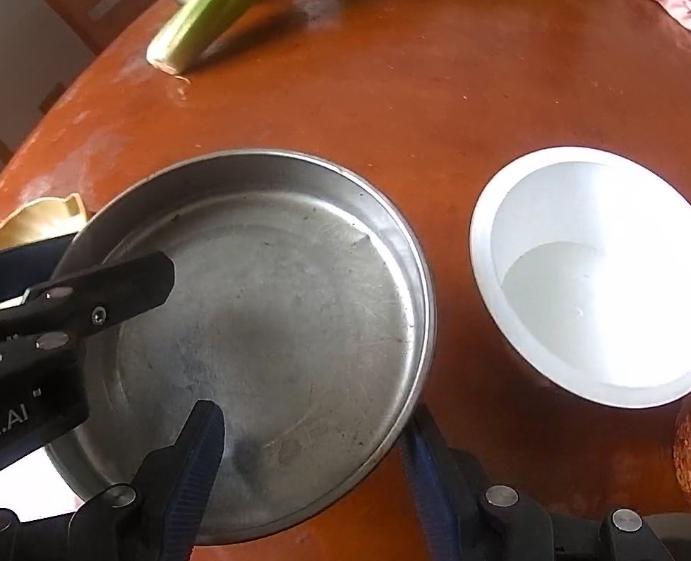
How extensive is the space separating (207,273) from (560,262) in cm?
15.5

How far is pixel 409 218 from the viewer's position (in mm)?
222

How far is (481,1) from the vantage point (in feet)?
1.13

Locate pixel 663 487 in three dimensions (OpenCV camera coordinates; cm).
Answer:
(13.9, 8.5, 13.4)

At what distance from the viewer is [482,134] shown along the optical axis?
247 millimetres

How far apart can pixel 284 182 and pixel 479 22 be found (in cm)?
28.8

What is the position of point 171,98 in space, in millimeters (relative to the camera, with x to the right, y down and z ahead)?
(-145, -157, 326)

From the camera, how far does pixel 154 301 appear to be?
131mm

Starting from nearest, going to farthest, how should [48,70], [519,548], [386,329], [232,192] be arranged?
[519,548] → [386,329] → [232,192] → [48,70]

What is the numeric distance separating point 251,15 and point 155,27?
0.15 m

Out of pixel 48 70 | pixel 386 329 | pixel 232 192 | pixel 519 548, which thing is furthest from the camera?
pixel 48 70

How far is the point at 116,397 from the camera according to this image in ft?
0.44

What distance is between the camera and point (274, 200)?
0.530 feet

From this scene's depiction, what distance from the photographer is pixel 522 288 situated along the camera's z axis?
18.3cm

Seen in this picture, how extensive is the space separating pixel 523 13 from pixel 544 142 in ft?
0.64

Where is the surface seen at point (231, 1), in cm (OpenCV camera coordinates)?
(-9.7, -25.2, 32.3)

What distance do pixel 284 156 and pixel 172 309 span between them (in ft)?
0.23

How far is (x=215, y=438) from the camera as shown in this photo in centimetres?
10.4

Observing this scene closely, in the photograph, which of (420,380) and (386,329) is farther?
(386,329)

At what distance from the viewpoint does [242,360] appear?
0.14 m

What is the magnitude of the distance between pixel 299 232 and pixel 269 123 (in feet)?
0.52

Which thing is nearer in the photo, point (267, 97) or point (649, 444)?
point (649, 444)

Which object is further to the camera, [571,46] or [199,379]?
[571,46]
